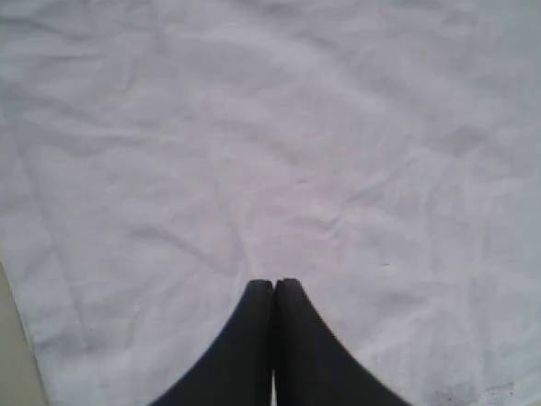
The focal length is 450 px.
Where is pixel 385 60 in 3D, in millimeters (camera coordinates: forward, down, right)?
(276, -87, 71)

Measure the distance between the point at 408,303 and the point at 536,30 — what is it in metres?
0.196

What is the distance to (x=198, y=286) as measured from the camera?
25.7 cm

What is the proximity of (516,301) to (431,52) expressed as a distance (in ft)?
0.561

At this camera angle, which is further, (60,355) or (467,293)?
(467,293)

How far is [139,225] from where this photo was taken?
0.814 feet

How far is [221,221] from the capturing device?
258mm

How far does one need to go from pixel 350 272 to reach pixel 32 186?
0.600 feet

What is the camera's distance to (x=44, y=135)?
0.773 ft

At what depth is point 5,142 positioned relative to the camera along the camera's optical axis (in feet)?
0.760

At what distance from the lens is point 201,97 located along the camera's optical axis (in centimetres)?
25.2

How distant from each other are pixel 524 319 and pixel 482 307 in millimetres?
33

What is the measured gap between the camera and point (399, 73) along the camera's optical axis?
0.912ft

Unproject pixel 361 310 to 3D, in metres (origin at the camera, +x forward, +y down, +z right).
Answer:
(0.280, 0.066, 0.055)

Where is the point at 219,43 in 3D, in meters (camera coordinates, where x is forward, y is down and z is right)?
(0.253, -0.090, -0.029)

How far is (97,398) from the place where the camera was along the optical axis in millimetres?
248

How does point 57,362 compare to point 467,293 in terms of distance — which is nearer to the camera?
point 57,362

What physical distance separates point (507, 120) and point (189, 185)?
0.682ft

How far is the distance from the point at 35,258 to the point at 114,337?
2.31 inches

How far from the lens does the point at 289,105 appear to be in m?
0.264
